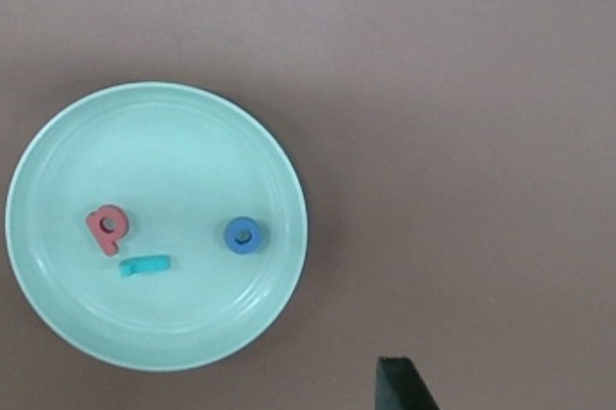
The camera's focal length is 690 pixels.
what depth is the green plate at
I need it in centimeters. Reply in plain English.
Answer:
It's roughly 46.2 cm from the lens.
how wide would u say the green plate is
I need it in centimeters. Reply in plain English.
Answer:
Around 19.8 cm, I'd say.
